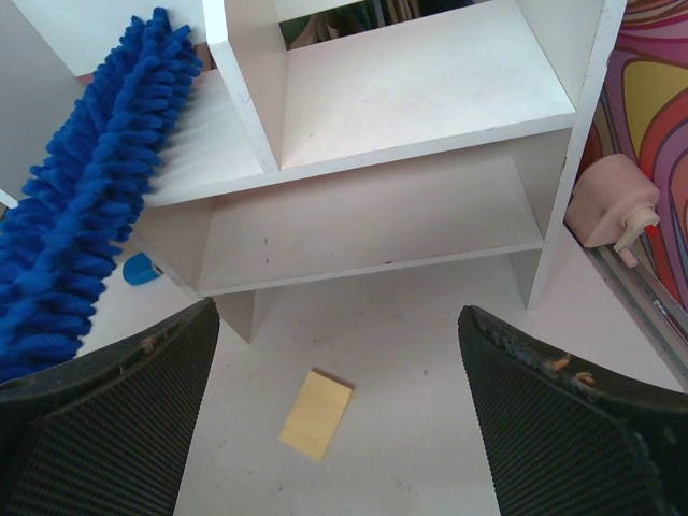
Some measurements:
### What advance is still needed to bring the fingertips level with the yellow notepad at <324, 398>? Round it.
about 3 in

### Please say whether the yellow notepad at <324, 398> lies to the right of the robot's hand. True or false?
false

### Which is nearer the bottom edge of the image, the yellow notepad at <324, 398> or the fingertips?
the yellow notepad at <324, 398>

